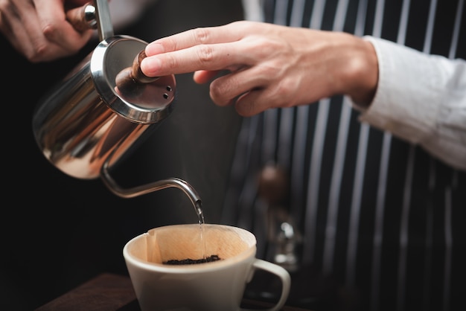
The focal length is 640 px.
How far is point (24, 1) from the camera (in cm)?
58.7
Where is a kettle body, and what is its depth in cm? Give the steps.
Pixel: (99, 110)
Edges: (48, 159), (147, 43)
Apparent span = sqrt((147 - 48)^2 + (159 - 43)^2) = 153 px
Real span: about 12.9 cm
Depth = focal length * real span / apparent span = 640 * 12.9 / 153 = 54.0 cm
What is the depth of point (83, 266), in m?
0.766
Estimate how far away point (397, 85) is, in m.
0.725
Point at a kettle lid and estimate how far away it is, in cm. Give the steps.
Pixel: (145, 94)
Edges: (97, 45), (161, 119)
Apparent span = sqrt((161 - 97)^2 + (119 - 45)^2) = 98 px
Real span: about 8.0 cm
Depth = focal length * real span / apparent span = 640 * 8.0 / 98 = 52.2 cm
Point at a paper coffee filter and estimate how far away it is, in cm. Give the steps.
Pixel: (193, 243)
Edges: (132, 251), (254, 239)
Apparent span = sqrt((254 - 132)^2 + (251 - 239)^2) = 123 px
Real span: about 9.8 cm
Depth = focal length * real span / apparent span = 640 * 9.8 / 123 = 51.0 cm
